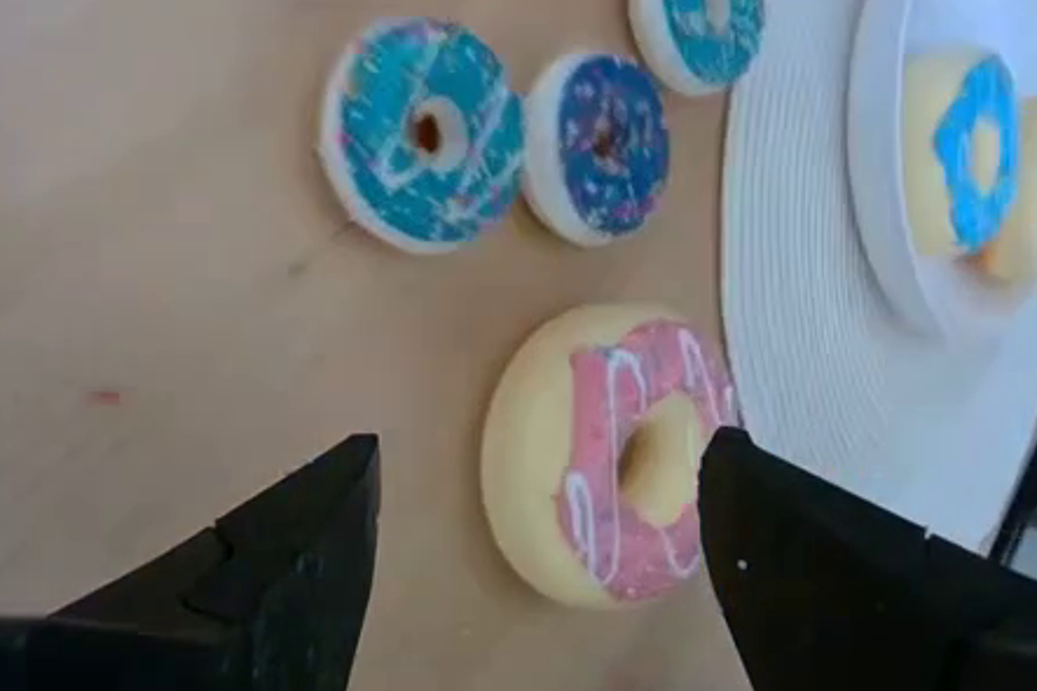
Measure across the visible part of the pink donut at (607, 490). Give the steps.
Actual size ~ 7.6 cm
Edges: (569, 602), (630, 306)
Apparent size = sqrt((630 - 569)**2 + (602 - 306)**2) = 302 px
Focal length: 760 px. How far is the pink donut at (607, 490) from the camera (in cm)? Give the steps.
Distance from the camera = focal length * actual size / apparent size = 760 * 7.6 / 302 = 19.1 cm
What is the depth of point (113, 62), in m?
0.133
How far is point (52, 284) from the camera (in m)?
0.130
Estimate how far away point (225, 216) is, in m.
0.148
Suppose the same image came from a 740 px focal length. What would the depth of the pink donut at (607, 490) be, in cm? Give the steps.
Distance from the camera = focal length * actual size / apparent size = 740 * 7.6 / 302 = 18.6 cm
